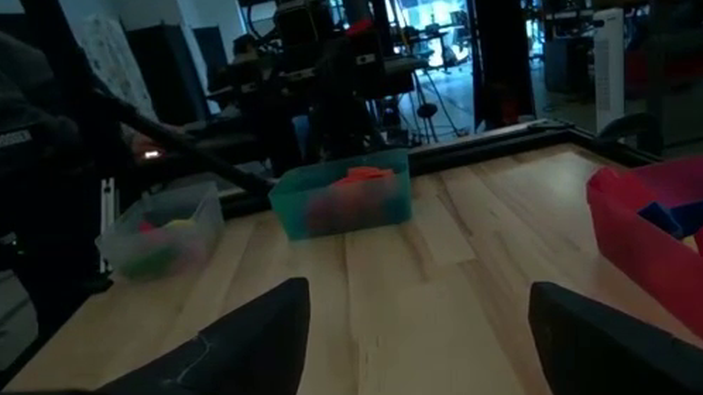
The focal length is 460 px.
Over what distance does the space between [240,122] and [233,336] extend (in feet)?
3.753

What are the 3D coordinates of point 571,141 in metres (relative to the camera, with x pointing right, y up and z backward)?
(0.365, 0.092, -0.743)

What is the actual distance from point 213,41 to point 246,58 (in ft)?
19.621

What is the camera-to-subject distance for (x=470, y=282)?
0.422 meters

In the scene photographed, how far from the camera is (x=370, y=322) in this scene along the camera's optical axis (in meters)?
0.401

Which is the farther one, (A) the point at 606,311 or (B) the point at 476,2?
(B) the point at 476,2

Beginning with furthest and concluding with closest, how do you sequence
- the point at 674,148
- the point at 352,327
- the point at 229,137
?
the point at 674,148 > the point at 229,137 > the point at 352,327

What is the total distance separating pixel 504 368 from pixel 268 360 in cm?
27.6

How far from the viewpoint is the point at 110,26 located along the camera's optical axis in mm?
4776

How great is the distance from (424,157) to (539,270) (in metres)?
0.410

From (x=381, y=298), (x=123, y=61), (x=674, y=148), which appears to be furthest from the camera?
(x=123, y=61)

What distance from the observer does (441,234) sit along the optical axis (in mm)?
530

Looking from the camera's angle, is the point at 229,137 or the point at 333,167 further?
the point at 229,137

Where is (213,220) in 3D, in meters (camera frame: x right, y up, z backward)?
(-0.201, -0.035, -0.686)

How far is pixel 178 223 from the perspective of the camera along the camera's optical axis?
0.602 metres

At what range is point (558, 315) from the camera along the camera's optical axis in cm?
8.8

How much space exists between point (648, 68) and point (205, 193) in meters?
2.882

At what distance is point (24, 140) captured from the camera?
2.428 ft

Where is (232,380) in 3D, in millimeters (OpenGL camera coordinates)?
(-17, -26, -65)

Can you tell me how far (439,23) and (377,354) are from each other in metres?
4.361

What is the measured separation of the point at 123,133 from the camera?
2.504 ft

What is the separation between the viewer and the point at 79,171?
0.770m

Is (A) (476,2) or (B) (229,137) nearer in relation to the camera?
(B) (229,137)
